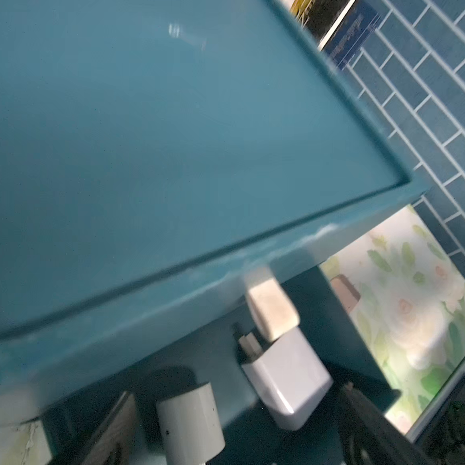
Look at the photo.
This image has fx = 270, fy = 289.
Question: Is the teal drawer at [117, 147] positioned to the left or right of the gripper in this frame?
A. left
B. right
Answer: A. left

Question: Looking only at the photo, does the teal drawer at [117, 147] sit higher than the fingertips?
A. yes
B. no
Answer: A. yes

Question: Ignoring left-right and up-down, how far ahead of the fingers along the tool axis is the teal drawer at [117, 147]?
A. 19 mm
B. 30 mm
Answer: A. 19 mm

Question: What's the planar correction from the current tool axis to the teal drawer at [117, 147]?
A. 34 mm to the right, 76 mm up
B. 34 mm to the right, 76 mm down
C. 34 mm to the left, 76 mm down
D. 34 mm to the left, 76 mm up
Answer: D. 34 mm to the left, 76 mm up

